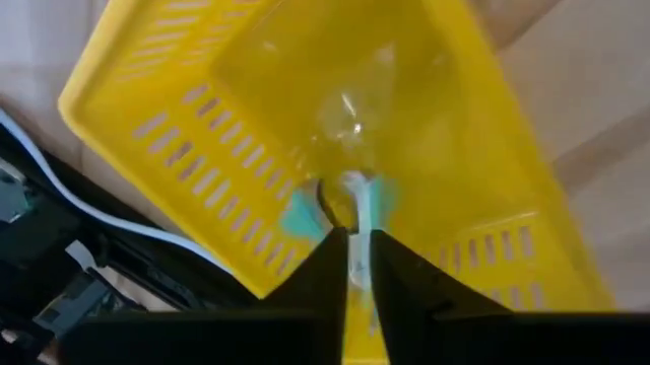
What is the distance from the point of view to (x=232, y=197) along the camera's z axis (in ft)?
0.491

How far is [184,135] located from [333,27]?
0.244 ft

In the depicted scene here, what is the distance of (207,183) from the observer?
143 millimetres

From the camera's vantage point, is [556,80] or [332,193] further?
[332,193]

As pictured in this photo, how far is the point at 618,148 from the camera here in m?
0.121

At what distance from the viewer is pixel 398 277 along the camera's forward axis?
7.3 centimetres

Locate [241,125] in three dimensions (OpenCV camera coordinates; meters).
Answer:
(-0.041, -0.029, 0.155)

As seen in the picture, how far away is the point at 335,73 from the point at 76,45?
13.8cm

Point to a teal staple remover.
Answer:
(376, 204)

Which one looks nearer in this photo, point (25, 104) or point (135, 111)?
point (135, 111)

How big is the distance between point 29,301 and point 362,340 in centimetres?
20.9

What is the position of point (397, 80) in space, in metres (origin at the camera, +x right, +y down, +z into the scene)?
(0.027, -0.041, 0.127)

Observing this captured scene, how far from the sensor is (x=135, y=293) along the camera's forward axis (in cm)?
31.6

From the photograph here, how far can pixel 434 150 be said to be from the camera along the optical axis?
0.140 meters

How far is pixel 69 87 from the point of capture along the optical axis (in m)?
0.095

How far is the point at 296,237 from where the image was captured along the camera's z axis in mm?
163

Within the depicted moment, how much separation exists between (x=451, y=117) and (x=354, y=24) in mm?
51

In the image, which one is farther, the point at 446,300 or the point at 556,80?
the point at 556,80
